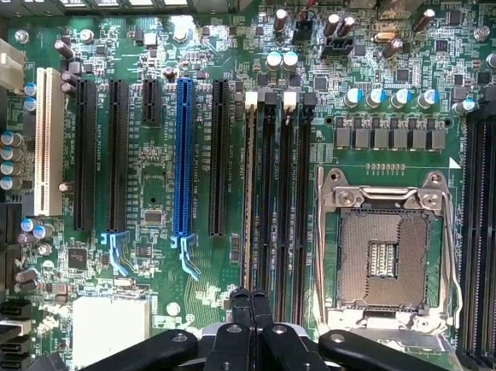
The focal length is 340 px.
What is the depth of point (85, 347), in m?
0.196
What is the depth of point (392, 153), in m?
0.191
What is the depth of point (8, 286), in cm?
20.1
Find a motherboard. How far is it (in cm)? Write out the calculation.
Location: (271, 147)
Edges: (1, 182), (463, 186)
Size in the image = sqrt((463 - 1)**2 + (186 - 182)**2) = 462 px
True size ~ 27.0 cm
Distance = focal length * true size / size in the image = 340 * 27.0 / 462 = 19.9 cm
